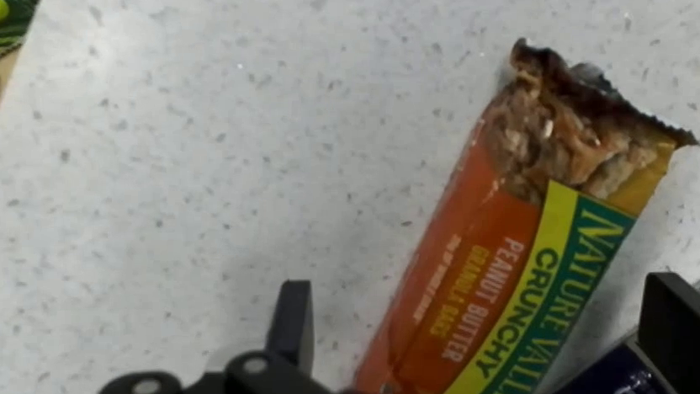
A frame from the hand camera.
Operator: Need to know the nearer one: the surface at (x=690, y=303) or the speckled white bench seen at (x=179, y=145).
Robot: the surface at (x=690, y=303)
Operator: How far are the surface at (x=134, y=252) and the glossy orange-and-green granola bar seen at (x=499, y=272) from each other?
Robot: about 9.2 cm
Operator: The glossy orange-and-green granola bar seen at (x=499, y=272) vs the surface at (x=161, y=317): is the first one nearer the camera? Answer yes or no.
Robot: yes
